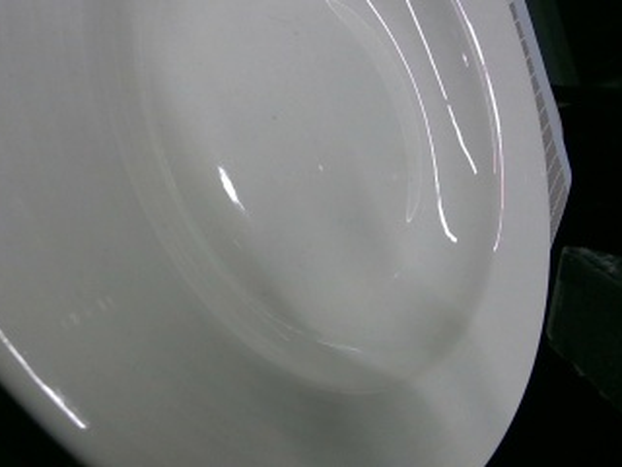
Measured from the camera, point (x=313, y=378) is 96 millimetres away.
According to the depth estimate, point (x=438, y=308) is 143 millimetres from the camera.
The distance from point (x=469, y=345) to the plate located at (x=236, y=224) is 87 millimetres.
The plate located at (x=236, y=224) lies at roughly 107 millimetres from the camera.
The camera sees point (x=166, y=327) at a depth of 70 millimetres.
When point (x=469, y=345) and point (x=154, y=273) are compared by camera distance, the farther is point (x=469, y=345).
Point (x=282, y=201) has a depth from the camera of 120 millimetres.
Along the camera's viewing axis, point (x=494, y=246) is 163 millimetres out.
